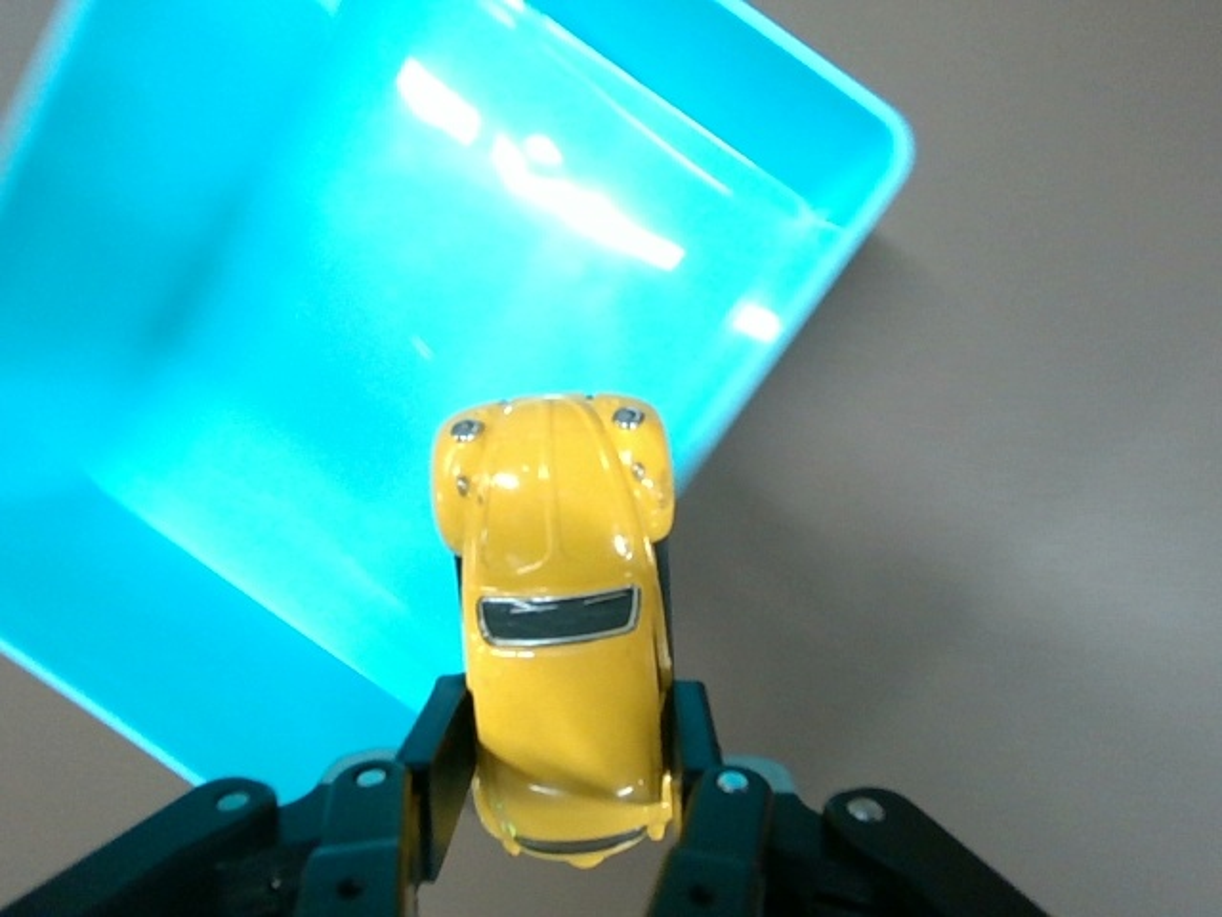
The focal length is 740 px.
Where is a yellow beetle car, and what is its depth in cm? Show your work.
Location: (554, 488)
Edges: (553, 396), (553, 858)
Span in the image = 858 − 396 = 462 px
True span ≈ 9.1 cm
Distance from the camera = focal length × true span ÷ span in the image = 740 × 9.1 ÷ 462 = 14.6 cm
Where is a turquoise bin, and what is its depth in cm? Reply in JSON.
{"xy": [302, 228], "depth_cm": 34.3}
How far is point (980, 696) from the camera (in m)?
0.347
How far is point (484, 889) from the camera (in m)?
0.388
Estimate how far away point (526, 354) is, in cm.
34.2
